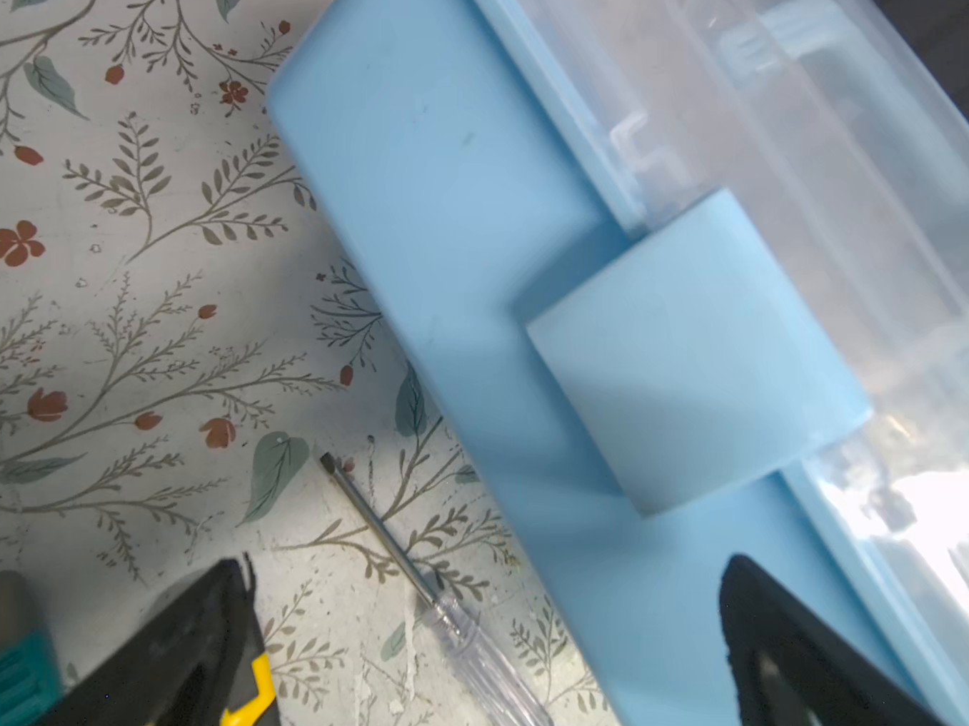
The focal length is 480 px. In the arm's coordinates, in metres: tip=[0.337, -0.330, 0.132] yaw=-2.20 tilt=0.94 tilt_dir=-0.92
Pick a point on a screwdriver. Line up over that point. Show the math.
Screwdriver: pixel (483, 671)
Spot straight below the gripper: (372, 564)
Offset right in the picture ≈ 0.048 m
Offset up in the picture ≈ -0.038 m
Picture right, in the arm's axes = (cos(yaw), sin(yaw)) = (cos(-2.20), sin(-2.20)) = (-0.589, -0.808)
Picture up, in the arm's axes = (-sin(yaw), cos(yaw)) = (0.808, -0.589)
Move = offset right * picture right + offset up * picture up = 0.048 * (-0.589, -0.808) + (-0.038) * (0.808, -0.589) = (-0.059, -0.016) m
Target = tip + move = (0.337, -0.330) + (-0.059, -0.016) = (0.278, -0.346) m
Length of the move = sqrt((-0.059)^2 + (-0.016)^2) = 0.061 m
Lined up to begin with (within 0.02 m)? 0.061 >= 0.02, so no
